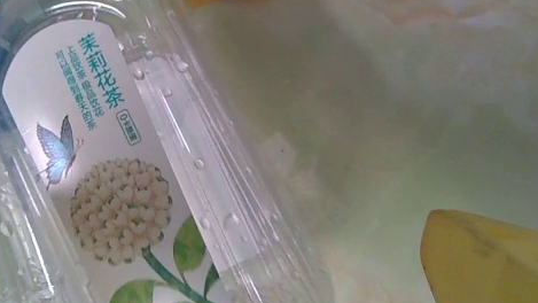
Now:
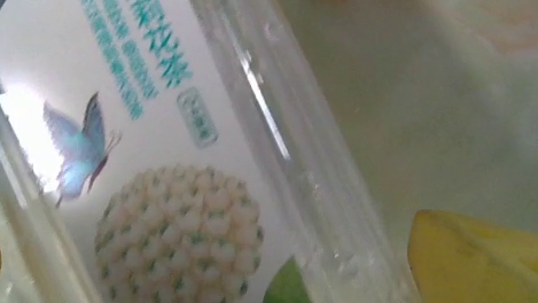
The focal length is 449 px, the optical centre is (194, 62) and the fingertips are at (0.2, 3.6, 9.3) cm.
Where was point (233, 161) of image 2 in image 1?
[151, 154]
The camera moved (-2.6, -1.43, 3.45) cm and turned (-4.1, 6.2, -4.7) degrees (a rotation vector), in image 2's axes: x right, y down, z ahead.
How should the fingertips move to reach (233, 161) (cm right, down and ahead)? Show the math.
Same point in image 1: (151, 154)
Lens distortion: small
With the camera's turn undone = (151, 154) rotated by (4.1, -6.2, 4.7) degrees = (96, 116)
Disparity in x = 96 - 233 = -137 px
Pixels from centre = 96 - 194 = -98 px
Depth = (focal length * move right - pixels from centre * move ahead) / disparity = (449 * (-2.6) - (-98) * 3.45) / (-137) = (-1167.4 - (-338.1)) / (-137) = -829.3 / (-137) = 6.1 cm
Right of the camera = (x - centre x) * depth / focal length = (233 - 194) * 6.1 / 449 = 0.5 cm
Down from the camera = (y - centre y) * depth / focal length = (161 - 62) * 6.1 / 449 = 1.3 cm
From the fingertips = (right, down, depth) - fingertips = (0.5, 1.3, 6.1) - (0.2, 3.6, 9.3) = (0.3, -2.3, -3.2) cm
Would closing now pinch that exact spot? no
